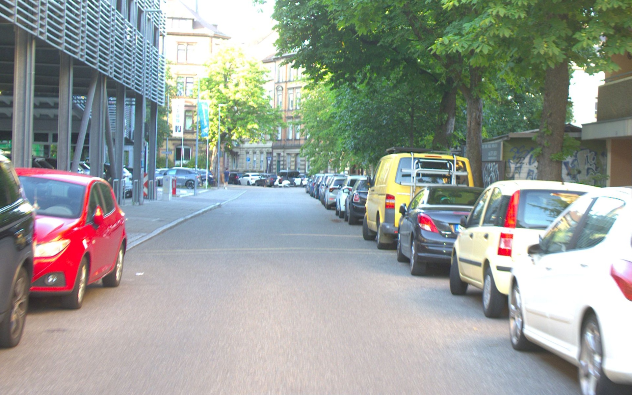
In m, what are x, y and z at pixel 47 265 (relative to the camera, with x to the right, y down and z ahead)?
(-2.71, 0.73, 11.49)

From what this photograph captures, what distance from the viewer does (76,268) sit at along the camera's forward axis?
1173 cm

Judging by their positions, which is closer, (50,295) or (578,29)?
(50,295)

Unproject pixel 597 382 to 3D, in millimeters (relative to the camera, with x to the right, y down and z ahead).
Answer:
(1861, 1233, 7398)

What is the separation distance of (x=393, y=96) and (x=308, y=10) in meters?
13.6

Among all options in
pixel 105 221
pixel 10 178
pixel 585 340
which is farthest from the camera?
pixel 105 221

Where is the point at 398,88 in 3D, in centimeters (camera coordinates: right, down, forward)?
(357, -444, 4782)

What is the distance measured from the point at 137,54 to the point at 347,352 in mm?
32323

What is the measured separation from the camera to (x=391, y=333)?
10.6 metres

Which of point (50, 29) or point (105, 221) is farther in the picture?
point (50, 29)

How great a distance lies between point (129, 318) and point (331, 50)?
26.8 meters

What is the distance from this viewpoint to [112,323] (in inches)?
437

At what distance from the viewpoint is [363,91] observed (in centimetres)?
4865

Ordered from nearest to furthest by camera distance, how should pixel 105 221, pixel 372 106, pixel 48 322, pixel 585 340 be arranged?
pixel 585 340 < pixel 48 322 < pixel 105 221 < pixel 372 106

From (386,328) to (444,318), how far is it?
1.29 meters

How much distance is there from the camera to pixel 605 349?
23.8 feet

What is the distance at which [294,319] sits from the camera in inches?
451

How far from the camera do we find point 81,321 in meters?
11.1

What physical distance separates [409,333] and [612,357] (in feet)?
13.1

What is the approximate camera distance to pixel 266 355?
919cm

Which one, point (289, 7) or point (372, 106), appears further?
point (372, 106)

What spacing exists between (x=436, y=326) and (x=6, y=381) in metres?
4.93

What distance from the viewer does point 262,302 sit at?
12.9 meters
